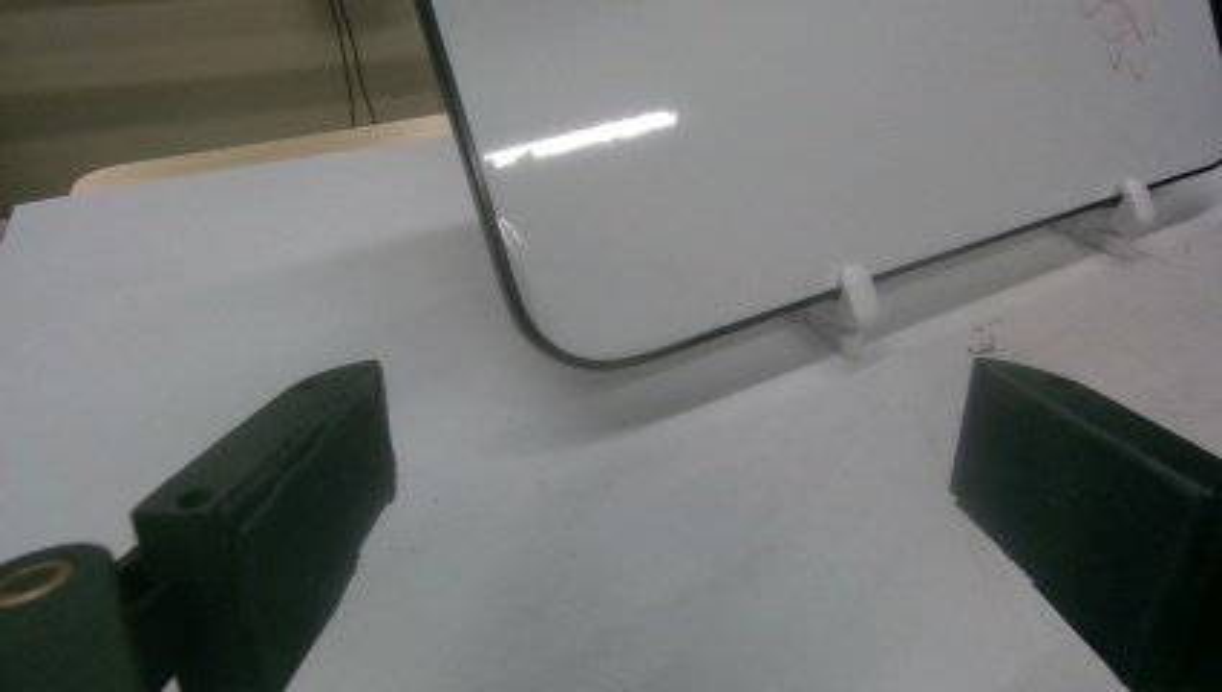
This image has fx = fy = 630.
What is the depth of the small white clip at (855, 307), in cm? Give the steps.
True size: about 2.8 cm
Edges: (824, 339), (875, 288)
Apparent size = sqrt((875 - 824)^2 + (339 - 288)^2) = 72 px
Depth = focal length * true size / apparent size = 630 * 2.8 / 72 = 24.5 cm
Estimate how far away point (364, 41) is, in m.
1.28
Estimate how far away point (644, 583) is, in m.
0.17
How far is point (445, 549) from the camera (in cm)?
18.3
